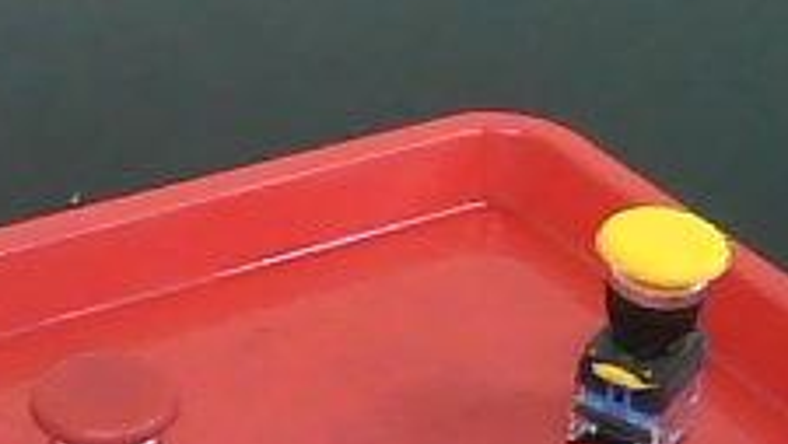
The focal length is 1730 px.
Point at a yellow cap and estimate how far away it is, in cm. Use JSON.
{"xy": [667, 249], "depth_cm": 51.4}
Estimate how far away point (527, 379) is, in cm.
58.3
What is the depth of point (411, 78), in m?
0.78
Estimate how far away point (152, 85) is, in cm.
76.5
